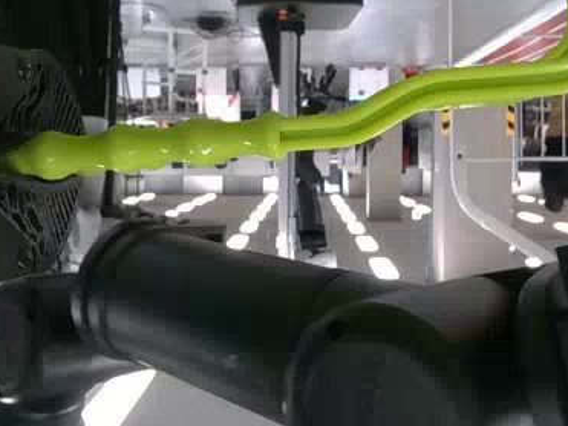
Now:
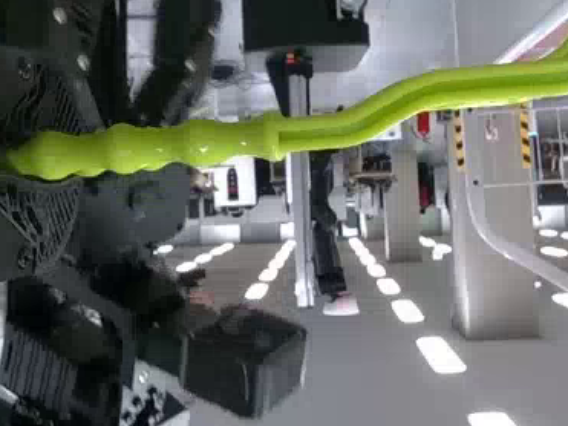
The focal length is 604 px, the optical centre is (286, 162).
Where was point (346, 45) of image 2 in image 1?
[340, 4]
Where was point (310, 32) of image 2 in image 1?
out of view
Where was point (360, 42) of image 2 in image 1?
[354, 1]
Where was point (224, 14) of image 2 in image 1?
out of view
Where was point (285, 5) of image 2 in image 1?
out of view
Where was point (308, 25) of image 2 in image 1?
out of view
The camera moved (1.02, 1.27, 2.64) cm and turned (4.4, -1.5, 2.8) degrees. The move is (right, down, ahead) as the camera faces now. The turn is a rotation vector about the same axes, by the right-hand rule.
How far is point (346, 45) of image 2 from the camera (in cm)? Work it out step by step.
In image 1: (340, 4)
Lens distortion: small
Without the rotation = (340, 4) rotated by (-4.4, 1.5, -2.8) degrees = (348, 50)
Disparity in y = 50 - 45 = 5 px, too small to triangulate
Depth by eye: about 271.3 cm
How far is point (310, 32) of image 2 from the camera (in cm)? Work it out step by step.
In image 1: out of view, so can't triangulate
Depth by eye: about 273.1 cm
